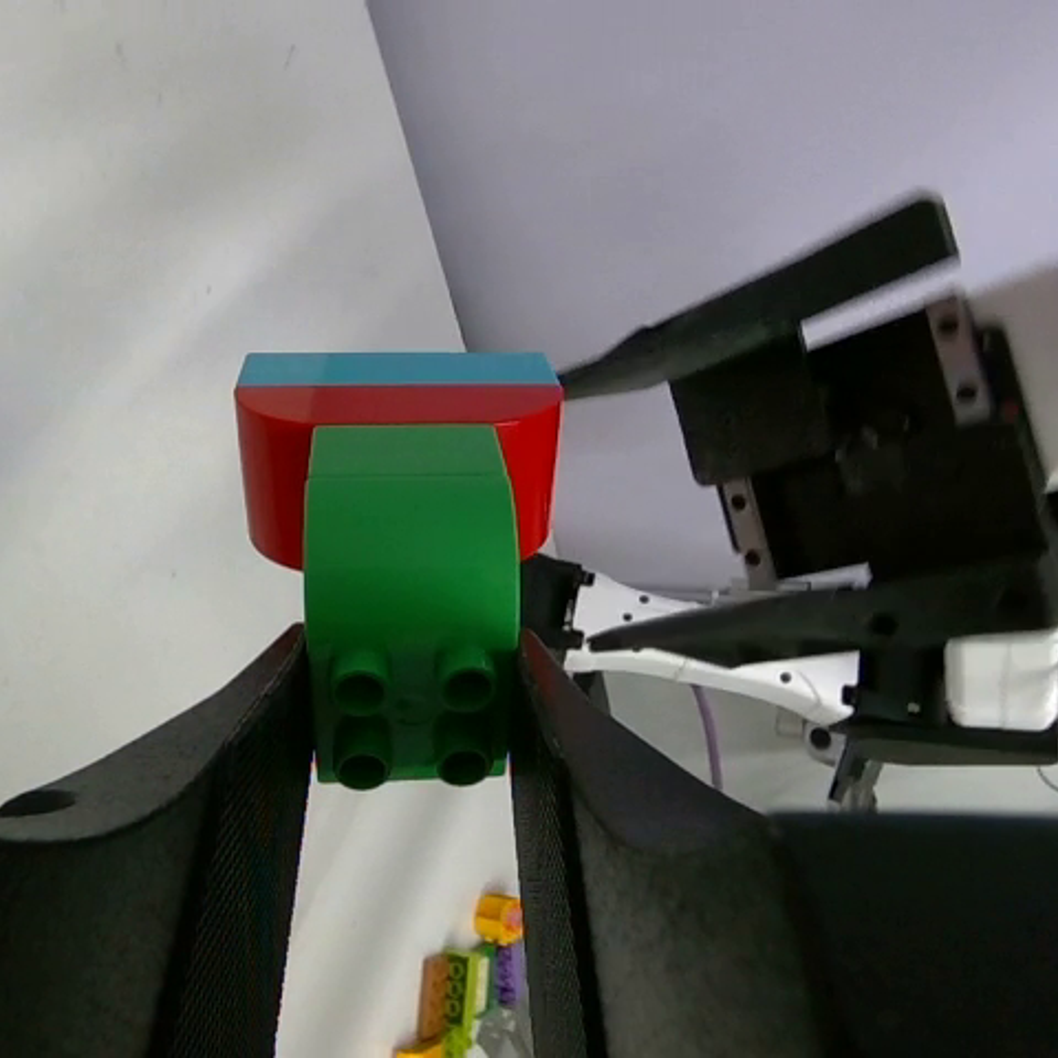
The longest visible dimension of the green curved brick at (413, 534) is 5.8 cm.
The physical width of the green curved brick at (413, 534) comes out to 3.1 cm.
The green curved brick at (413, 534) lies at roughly 12.8 cm from the camera.
